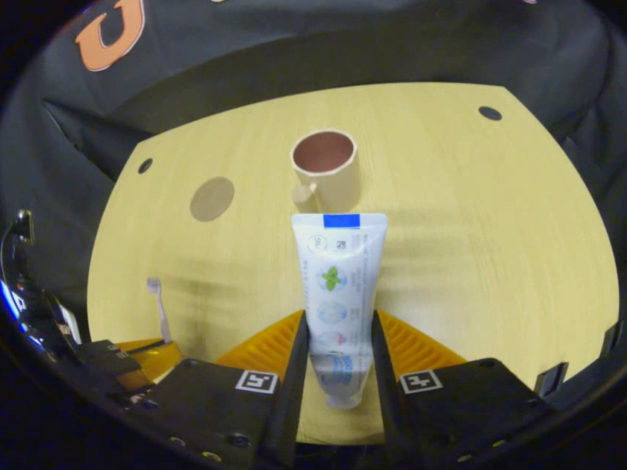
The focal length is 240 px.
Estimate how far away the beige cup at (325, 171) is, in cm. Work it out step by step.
Real span ≈ 6.9 cm
Endpoints: (296, 173), (358, 169)
Span in pixels = √((358 − 296)² + (173 − 169)²) = 62 px
Distance = focal length × real span / span in pixels = 240 × 6.9 / 62 = 26.7 cm
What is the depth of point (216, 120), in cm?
53.3
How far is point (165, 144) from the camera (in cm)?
52.0
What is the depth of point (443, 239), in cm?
28.8
